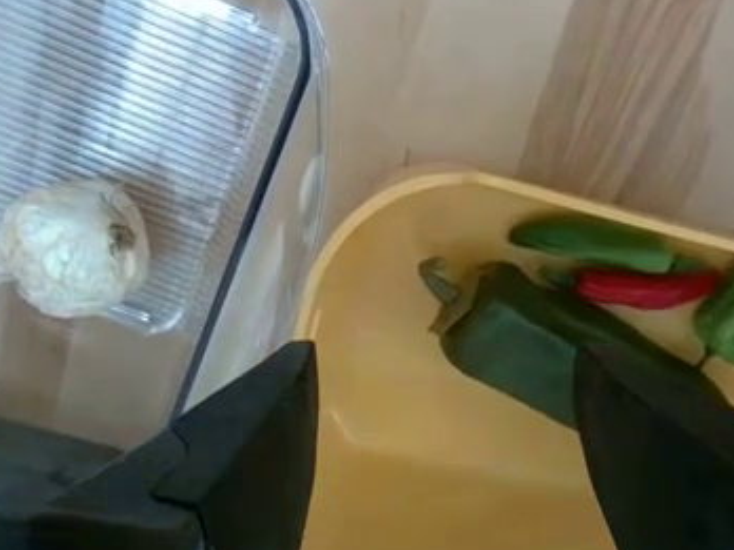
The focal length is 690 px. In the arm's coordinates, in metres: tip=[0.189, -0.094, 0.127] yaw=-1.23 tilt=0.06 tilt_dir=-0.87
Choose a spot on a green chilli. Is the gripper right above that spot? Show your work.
Green chilli: at (515, 340)
Going straight down, the gripper lands at: (393, 191)
Gap right in the image ≈ 0.038 m
Gap up in the image ≈ -0.043 m
Image right, in the arm's axes = (cos(yaw), sin(yaw)) = (cos(-1.23), sin(-1.23)) = (0.334, -0.942)
Image up, in the arm's axes = (-sin(yaw), cos(yaw)) = (0.942, 0.334)
Move = gap right * image right + gap up * image up = 0.038 * (0.334, -0.942) + (-0.043) * (0.942, 0.334) = (-0.028, -0.050) m
New position = tip + move = (0.189, -0.094) + (-0.028, -0.050) = (0.161, -0.144) m
Length of the move = sqrt((-0.028)^2 + (-0.050)^2) = 0.057 m
Lined up (within 0.02 m)? 0.057 >= 0.02, so no
